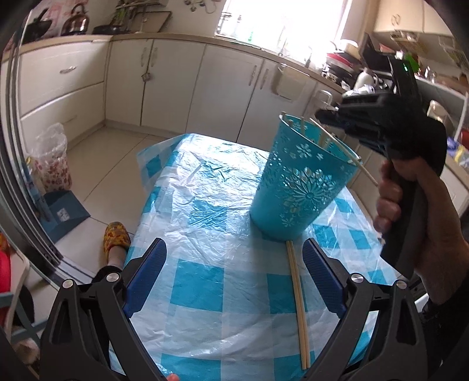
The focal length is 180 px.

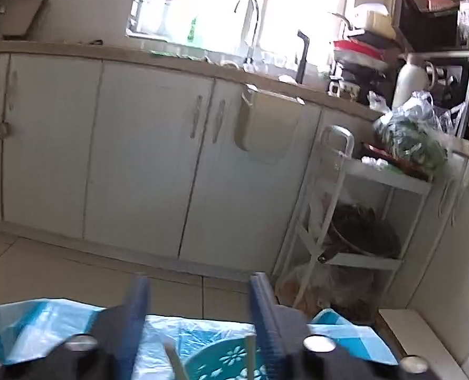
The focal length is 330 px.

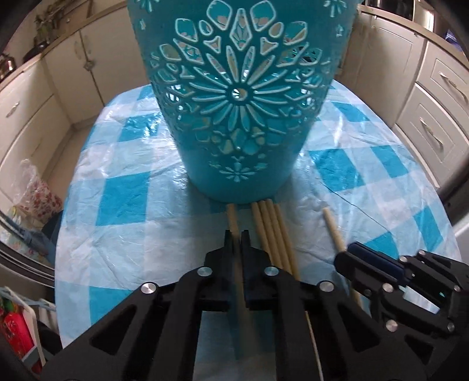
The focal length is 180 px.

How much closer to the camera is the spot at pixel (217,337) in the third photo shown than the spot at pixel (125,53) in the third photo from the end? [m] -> 0.712 m.
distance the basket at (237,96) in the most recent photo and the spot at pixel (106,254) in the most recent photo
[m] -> Approx. 0.147 m.
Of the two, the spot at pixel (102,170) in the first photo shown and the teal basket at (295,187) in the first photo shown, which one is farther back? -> The spot at pixel (102,170) in the first photo shown.
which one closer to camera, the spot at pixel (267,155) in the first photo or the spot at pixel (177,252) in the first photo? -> The spot at pixel (177,252) in the first photo.
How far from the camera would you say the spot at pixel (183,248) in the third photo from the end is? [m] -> Approx. 0.204 m.
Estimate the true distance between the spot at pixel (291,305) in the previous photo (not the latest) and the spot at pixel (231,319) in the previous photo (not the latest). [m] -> Approx. 0.212 m.
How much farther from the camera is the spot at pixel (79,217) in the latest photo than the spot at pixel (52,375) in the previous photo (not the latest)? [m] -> 0.072 m.
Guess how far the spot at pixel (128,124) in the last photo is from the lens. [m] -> Approx. 0.207 m.
